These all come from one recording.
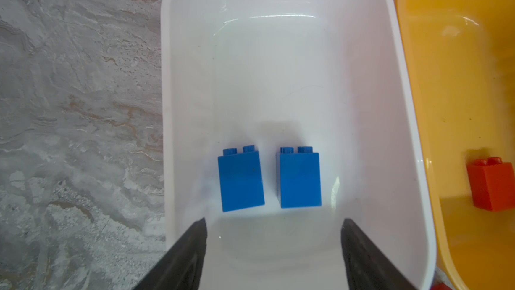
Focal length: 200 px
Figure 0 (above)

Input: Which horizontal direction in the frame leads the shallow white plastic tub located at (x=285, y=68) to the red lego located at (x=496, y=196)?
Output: right
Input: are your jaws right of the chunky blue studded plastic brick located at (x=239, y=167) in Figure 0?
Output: yes
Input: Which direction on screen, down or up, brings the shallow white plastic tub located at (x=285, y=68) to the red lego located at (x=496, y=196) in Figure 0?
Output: down
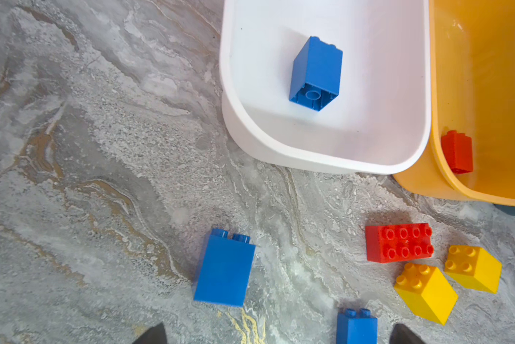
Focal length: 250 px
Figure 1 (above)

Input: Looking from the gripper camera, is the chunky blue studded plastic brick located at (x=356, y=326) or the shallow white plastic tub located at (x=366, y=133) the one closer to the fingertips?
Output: the chunky blue studded plastic brick
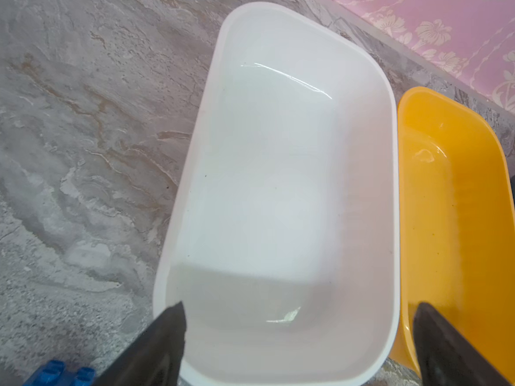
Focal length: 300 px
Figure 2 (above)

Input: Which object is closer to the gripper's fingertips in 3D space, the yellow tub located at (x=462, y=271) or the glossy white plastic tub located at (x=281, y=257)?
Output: the glossy white plastic tub
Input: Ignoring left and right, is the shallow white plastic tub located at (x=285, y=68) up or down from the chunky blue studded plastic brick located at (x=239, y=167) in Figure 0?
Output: up
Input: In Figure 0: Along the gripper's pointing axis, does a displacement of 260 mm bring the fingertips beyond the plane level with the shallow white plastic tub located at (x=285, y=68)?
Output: yes
